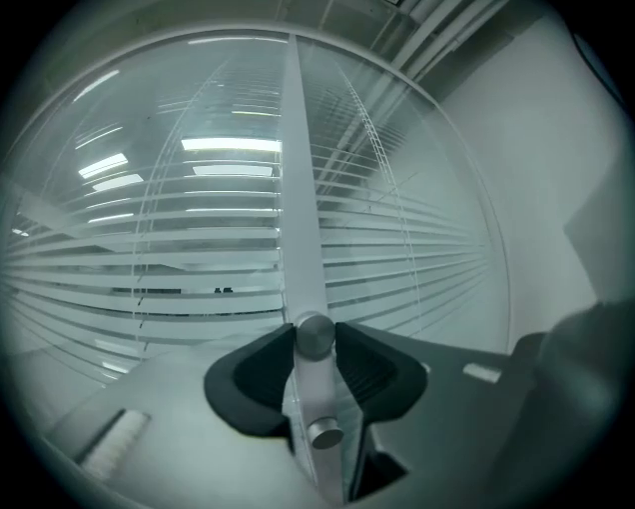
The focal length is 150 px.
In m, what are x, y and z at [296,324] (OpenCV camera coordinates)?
(-0.015, 0.050, 0.102)

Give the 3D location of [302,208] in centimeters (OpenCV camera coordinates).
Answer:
(-1.2, -3.7, 11.7)

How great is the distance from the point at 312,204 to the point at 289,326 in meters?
0.09

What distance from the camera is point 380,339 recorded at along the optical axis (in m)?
0.07

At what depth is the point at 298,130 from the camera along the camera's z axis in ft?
0.40

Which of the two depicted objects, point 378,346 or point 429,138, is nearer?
point 378,346

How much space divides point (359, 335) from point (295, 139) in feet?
0.55

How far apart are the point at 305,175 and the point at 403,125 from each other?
15.96 inches

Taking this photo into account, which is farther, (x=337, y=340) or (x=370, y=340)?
(x=337, y=340)

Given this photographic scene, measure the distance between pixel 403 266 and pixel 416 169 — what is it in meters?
0.23

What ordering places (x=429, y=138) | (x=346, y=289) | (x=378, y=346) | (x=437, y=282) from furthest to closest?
(x=429, y=138), (x=437, y=282), (x=346, y=289), (x=378, y=346)

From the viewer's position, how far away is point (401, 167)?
245mm

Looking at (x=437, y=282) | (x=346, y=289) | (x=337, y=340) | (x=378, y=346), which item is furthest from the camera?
(x=437, y=282)

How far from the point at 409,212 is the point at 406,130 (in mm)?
272

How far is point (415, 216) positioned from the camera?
23.3 centimetres

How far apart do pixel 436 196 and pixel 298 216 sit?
0.34 metres

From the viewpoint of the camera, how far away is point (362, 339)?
7.4 centimetres

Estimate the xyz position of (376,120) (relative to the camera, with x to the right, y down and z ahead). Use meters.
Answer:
(0.133, -0.300, 0.257)

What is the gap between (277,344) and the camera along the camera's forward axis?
79 millimetres

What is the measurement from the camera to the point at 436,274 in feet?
0.75

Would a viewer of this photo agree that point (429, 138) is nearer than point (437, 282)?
No

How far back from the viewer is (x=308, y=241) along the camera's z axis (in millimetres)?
115

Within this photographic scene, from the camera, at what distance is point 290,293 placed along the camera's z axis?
10.9cm
